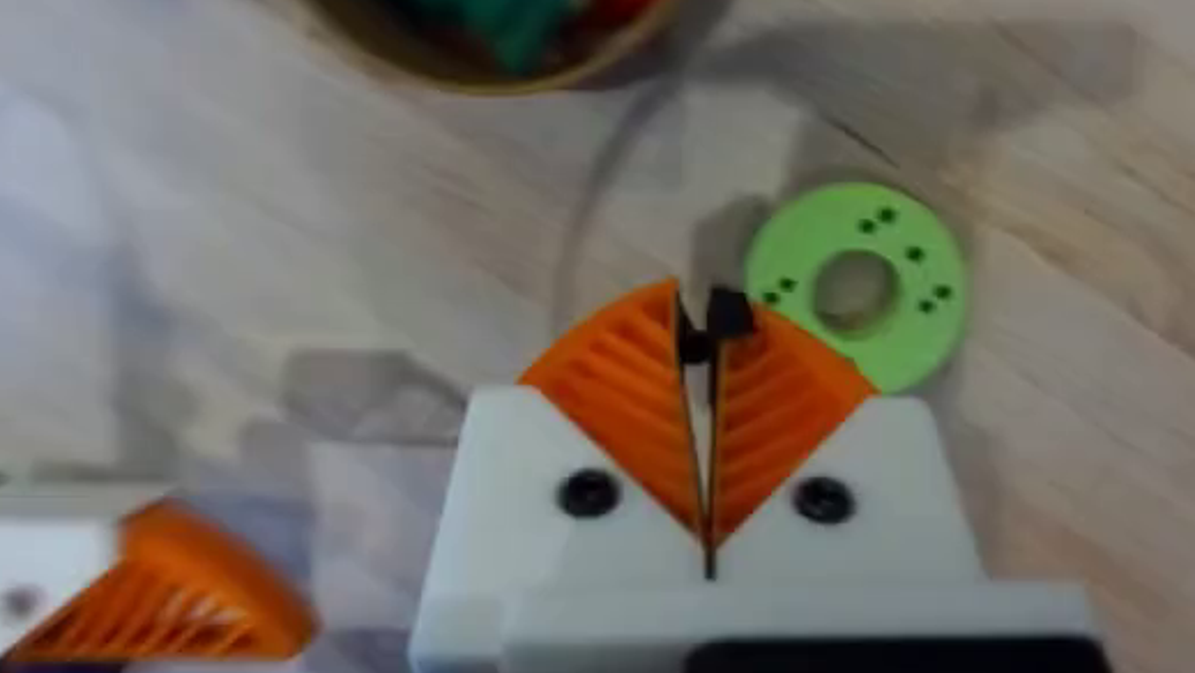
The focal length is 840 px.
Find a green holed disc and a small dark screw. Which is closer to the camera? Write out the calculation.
Green holed disc: at (850, 222), depth ≈ 33.2 cm
Small dark screw: at (590, 492), depth ≈ 14.2 cm
Comparison: 14.2 < 33.2
Answer: small dark screw
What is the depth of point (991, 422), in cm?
36.4
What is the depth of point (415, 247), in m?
0.367
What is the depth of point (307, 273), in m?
0.374
